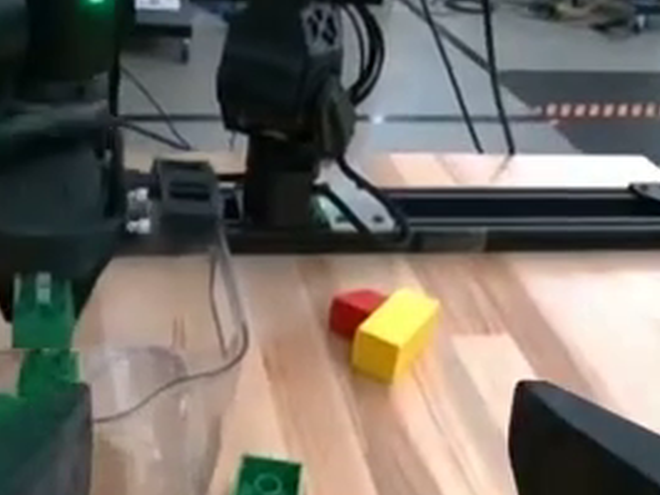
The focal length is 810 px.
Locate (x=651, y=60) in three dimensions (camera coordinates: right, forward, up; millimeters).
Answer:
(1646, 4475, 966)

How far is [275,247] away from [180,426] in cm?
28.8

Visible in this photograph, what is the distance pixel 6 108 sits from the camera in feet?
1.07

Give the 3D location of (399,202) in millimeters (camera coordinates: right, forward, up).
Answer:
(56, 696, 37)

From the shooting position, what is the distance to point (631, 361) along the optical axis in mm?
567

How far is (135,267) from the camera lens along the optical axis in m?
0.58

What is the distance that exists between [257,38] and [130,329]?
21.3 cm

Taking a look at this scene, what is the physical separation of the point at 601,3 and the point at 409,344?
200.54 inches

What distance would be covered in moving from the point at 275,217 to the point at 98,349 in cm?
18.6

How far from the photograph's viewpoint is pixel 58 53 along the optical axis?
327mm

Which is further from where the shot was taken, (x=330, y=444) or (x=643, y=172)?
(x=643, y=172)

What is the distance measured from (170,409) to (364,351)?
193 mm

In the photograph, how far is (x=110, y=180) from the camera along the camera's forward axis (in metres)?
0.36

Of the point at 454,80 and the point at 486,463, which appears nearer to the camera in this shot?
the point at 486,463

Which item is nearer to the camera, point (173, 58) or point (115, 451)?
point (115, 451)

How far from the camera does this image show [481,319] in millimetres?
588

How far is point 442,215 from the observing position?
0.71m

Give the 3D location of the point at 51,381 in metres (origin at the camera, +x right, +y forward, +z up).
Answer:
(-0.153, 0.422, -0.074)

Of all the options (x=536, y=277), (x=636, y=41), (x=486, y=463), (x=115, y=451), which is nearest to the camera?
(x=115, y=451)

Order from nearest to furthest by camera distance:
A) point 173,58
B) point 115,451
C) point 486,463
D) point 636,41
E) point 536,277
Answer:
1. point 115,451
2. point 486,463
3. point 536,277
4. point 173,58
5. point 636,41

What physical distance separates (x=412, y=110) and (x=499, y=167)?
2748 mm

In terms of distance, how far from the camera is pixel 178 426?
350 millimetres

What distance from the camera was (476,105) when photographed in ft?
11.88
